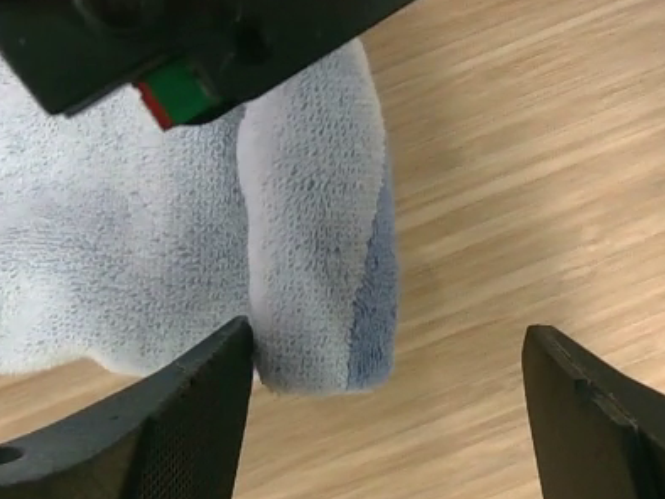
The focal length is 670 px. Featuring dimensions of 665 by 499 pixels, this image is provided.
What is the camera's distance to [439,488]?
196mm

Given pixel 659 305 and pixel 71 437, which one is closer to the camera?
pixel 71 437

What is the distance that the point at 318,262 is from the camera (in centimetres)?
14.9

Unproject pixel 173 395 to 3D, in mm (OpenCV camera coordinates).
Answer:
(-24, 22, 102)

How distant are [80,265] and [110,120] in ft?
0.135

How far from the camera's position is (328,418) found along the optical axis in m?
0.197

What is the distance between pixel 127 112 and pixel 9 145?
3.5 cm

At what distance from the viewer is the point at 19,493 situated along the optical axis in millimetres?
59

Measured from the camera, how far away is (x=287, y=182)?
0.149 m

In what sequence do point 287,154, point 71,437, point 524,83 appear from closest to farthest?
point 71,437, point 287,154, point 524,83

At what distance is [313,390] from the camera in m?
0.154

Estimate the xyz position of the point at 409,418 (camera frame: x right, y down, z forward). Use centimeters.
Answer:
(2.3, 5.0, 19.5)

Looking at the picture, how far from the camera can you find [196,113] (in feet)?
0.214

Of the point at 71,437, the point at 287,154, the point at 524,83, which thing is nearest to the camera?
the point at 71,437

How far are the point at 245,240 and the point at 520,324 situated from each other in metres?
0.083

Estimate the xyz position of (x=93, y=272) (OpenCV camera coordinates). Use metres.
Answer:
(-0.066, 0.006, 0.192)

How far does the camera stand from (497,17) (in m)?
0.184

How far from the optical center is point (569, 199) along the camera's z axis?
0.186 m

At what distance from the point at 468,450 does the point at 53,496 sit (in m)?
0.150

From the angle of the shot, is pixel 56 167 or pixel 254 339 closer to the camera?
pixel 254 339

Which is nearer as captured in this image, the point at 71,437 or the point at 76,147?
the point at 71,437

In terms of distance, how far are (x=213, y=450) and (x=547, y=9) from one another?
14.6 cm

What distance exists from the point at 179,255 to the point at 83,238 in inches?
1.04
